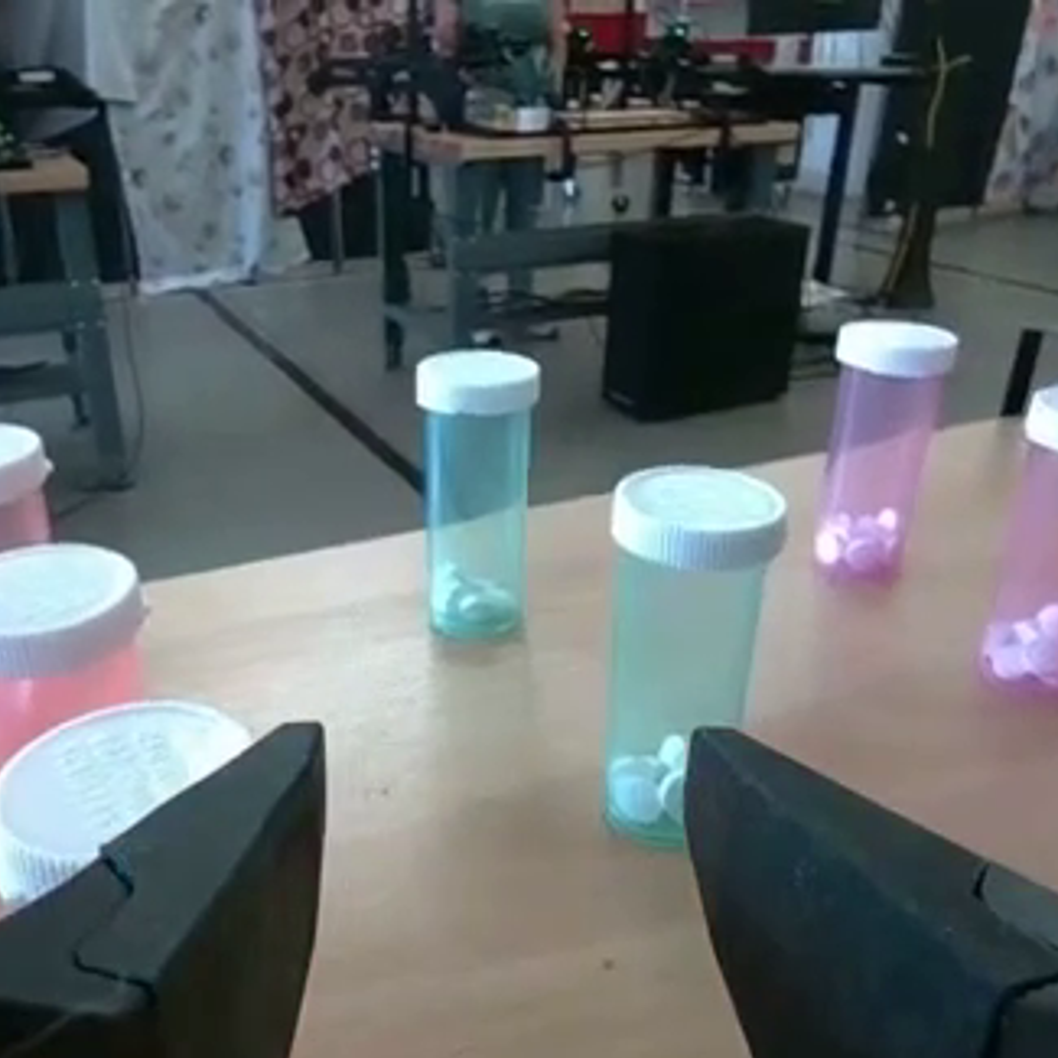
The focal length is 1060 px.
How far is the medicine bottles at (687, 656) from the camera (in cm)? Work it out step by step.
Physical span ≈ 2.4 cm
Edges: (605, 654), (752, 659)
Span in the image = √((752 - 605)² + (659 - 654)²) = 147 px
Depth = focal length × physical span / span in the image = 1060 × 2.4 / 147 = 17.3 cm
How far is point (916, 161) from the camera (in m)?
3.912
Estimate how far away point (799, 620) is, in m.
0.254
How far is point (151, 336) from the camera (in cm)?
426.3
